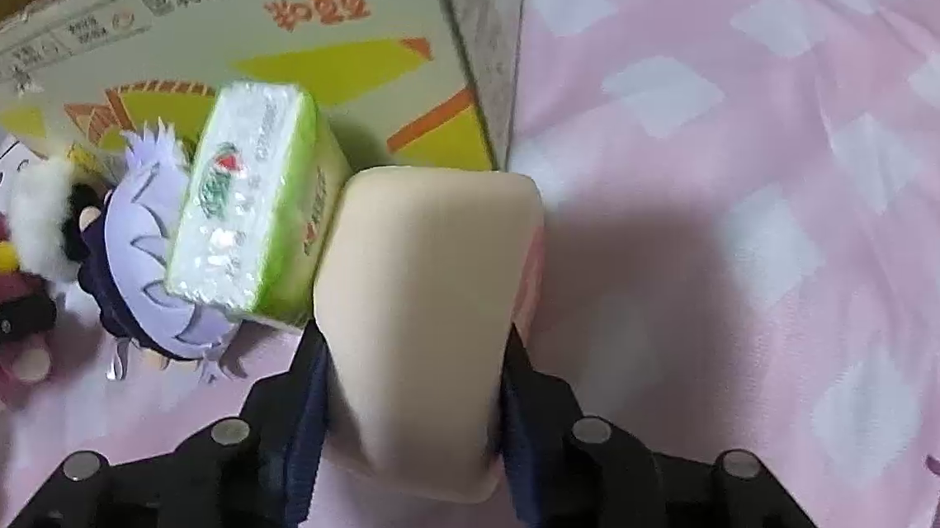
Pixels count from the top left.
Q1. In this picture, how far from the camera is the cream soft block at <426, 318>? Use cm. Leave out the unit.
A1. 10.3

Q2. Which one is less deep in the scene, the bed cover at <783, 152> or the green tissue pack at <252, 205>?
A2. green tissue pack

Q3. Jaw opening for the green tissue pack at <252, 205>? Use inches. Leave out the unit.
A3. 1.4

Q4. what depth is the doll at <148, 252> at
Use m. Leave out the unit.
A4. 0.134

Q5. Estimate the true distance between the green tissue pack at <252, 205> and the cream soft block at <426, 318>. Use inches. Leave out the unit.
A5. 1.7

